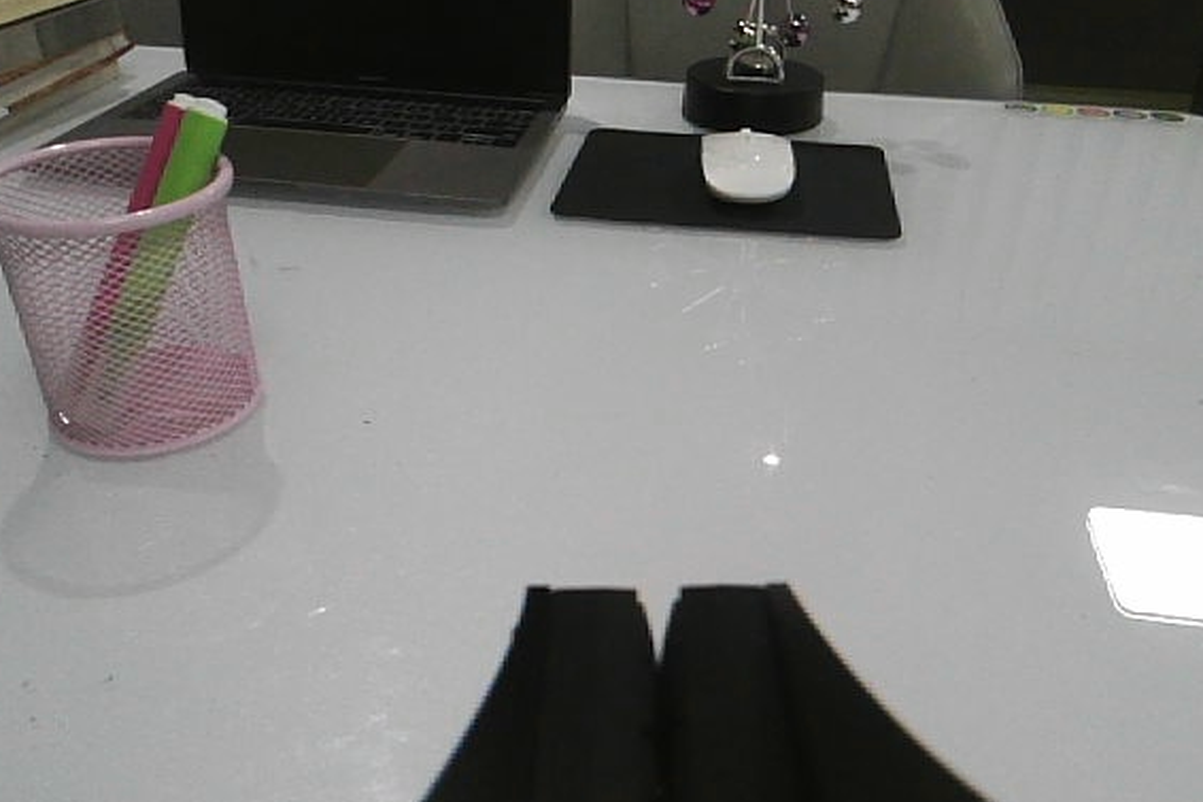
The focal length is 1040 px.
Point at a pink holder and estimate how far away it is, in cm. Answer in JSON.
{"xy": [130, 311], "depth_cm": 38.0}
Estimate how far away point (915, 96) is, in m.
0.856
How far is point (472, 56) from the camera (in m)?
0.788
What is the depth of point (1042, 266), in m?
0.582
